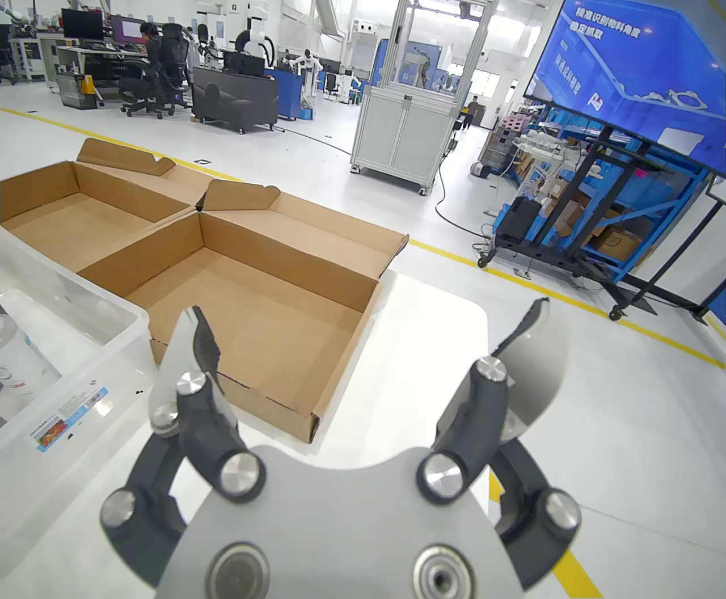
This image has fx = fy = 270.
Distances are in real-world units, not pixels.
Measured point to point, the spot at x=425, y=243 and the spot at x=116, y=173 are 167.3 cm apart.
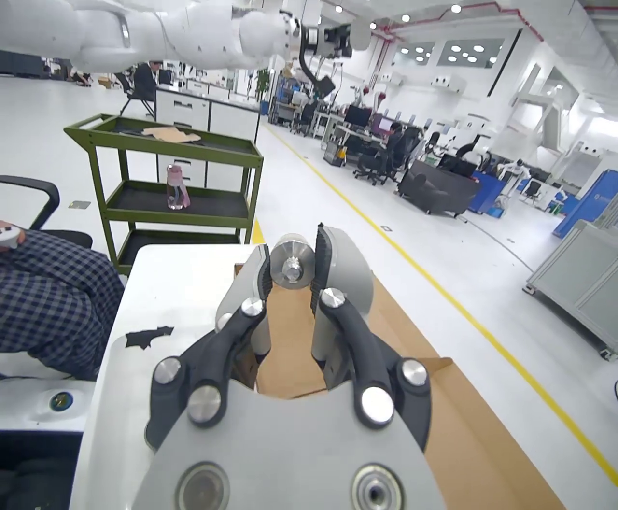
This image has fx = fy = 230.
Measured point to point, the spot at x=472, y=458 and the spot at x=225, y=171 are 207.8 cm apart.
